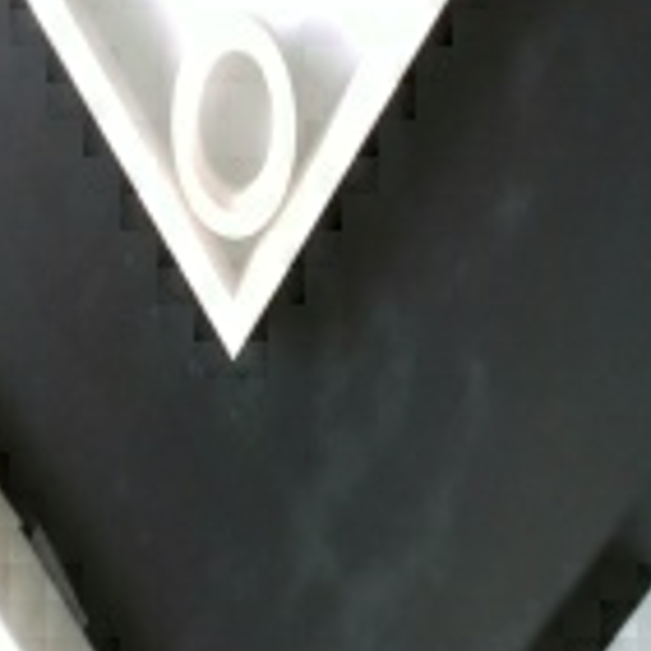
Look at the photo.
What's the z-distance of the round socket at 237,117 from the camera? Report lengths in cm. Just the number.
21.3
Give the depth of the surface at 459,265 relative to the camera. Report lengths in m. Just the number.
0.231
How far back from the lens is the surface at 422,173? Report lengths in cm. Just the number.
22.6
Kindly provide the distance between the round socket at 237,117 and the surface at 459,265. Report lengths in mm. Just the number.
74
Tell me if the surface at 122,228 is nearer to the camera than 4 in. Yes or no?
no
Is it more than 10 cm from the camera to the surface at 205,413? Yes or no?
yes
